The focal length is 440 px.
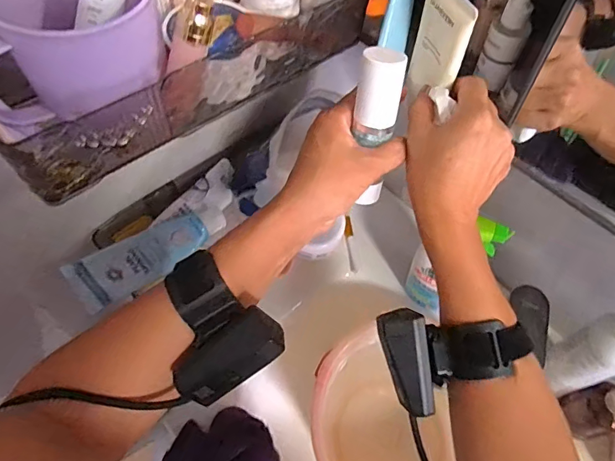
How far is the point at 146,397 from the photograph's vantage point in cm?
30.3

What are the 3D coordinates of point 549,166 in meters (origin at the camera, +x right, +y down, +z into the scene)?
(0.439, -0.117, 0.749)

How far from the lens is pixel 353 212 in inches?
28.83

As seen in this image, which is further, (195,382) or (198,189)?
(198,189)

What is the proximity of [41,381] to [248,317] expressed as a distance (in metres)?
0.133

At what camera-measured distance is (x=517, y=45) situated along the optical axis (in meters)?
0.347

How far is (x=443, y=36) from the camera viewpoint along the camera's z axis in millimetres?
313

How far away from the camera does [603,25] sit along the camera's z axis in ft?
1.536

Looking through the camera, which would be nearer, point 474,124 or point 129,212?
point 474,124

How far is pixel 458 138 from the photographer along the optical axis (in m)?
0.294

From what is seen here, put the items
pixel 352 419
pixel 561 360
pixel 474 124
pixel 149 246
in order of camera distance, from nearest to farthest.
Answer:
pixel 474 124, pixel 149 246, pixel 561 360, pixel 352 419

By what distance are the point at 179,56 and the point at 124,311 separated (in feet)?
0.575

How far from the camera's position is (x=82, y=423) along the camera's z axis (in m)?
0.300

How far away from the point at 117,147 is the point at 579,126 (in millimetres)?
394

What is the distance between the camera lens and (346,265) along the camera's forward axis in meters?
0.697

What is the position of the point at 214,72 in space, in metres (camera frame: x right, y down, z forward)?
(-0.061, -0.107, 0.290)

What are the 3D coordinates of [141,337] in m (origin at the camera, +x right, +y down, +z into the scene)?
(-0.109, 0.069, 0.309)

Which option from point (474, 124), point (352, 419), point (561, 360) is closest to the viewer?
point (474, 124)

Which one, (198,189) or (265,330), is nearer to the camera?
(265,330)

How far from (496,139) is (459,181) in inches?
1.59

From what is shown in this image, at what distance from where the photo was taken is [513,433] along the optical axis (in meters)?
0.275

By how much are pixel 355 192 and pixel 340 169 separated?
0.81 inches

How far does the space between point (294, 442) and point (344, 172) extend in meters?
0.497
